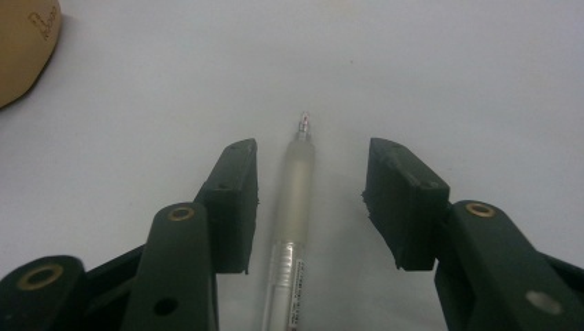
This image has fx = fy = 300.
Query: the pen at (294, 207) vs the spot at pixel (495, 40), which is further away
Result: The spot at pixel (495, 40).
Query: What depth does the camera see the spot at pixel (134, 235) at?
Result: 0.110 m.
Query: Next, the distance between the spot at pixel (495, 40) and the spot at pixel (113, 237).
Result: 0.197 m.
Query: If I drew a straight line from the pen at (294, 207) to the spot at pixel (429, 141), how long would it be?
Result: 0.066 m.
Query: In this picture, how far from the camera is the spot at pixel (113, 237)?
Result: 0.110 m.
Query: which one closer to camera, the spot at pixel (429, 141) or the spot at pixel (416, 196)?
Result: The spot at pixel (416, 196).
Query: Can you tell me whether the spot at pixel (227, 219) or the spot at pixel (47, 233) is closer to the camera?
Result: The spot at pixel (227, 219).
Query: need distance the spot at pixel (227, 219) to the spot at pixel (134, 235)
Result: 0.058 m.
